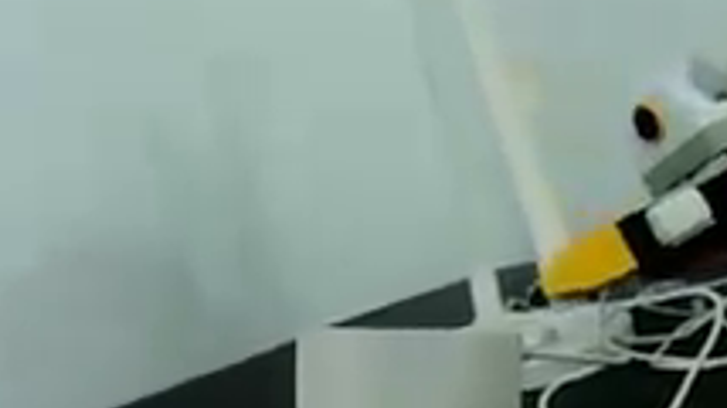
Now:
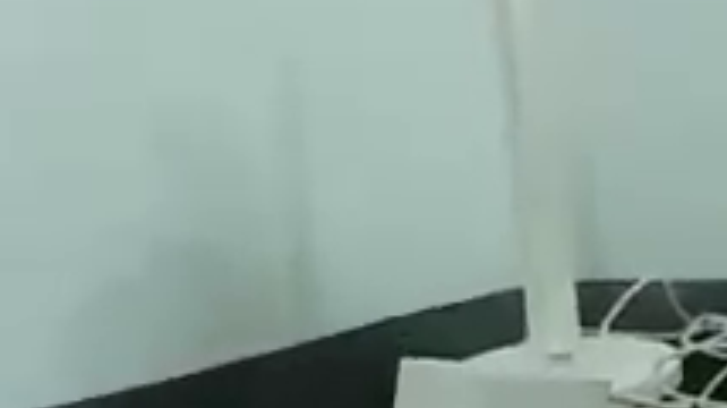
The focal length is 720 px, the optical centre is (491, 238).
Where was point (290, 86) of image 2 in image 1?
[223, 96]
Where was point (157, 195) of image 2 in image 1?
[101, 217]
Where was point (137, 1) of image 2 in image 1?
[64, 27]
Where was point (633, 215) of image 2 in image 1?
[582, 190]
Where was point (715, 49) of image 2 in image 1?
[646, 15]
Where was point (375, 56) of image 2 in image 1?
[306, 57]
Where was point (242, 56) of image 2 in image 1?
[173, 70]
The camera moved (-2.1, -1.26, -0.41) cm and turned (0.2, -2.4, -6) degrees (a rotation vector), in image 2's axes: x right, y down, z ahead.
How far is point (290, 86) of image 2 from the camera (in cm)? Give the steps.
Same point in image 1: (223, 96)
Lens distortion: too large to triangulate
Depth by eye: about 67.2 cm
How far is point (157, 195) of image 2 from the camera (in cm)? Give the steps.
Same point in image 1: (101, 217)
Lens distortion: too large to triangulate
Depth by eye: about 57.4 cm
